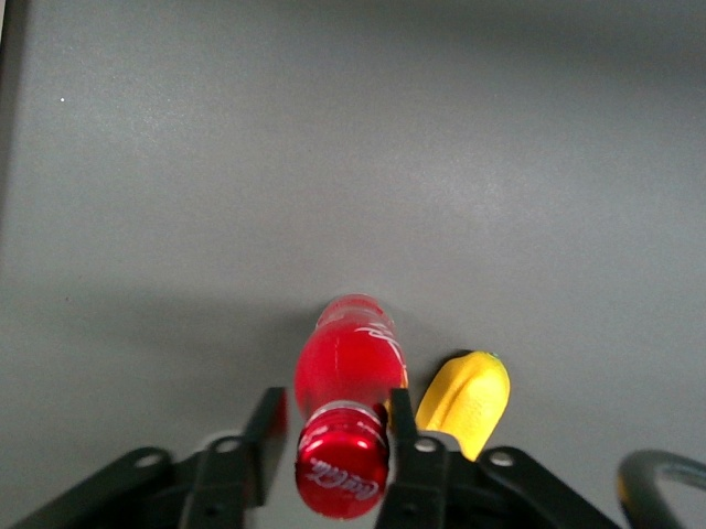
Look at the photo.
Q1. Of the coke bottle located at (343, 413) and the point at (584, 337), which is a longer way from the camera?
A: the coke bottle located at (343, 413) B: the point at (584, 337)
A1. B

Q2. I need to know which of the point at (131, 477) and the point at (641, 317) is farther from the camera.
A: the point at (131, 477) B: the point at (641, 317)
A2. B

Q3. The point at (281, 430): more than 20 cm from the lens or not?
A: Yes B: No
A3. B

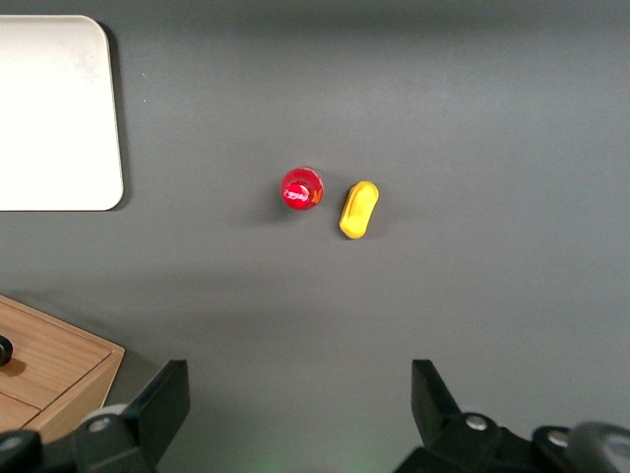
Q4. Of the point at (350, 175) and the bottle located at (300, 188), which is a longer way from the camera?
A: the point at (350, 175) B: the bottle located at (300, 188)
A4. A

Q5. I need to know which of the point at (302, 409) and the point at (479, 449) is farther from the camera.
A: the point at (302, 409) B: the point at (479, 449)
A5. A

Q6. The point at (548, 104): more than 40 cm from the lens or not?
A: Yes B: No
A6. A

